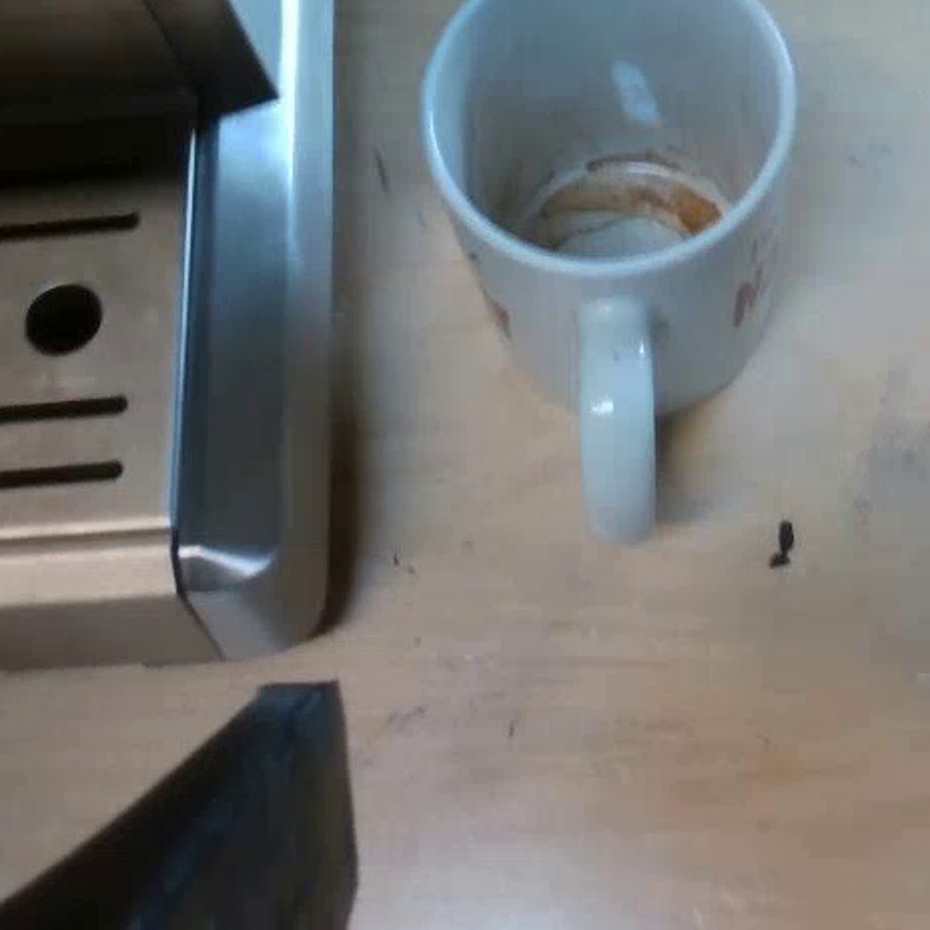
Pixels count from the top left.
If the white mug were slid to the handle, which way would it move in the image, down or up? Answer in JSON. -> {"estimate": "down"}
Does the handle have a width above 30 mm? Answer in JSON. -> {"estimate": false}
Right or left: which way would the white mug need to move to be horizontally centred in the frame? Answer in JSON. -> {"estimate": "left"}
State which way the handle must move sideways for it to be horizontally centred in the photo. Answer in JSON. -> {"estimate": "left"}
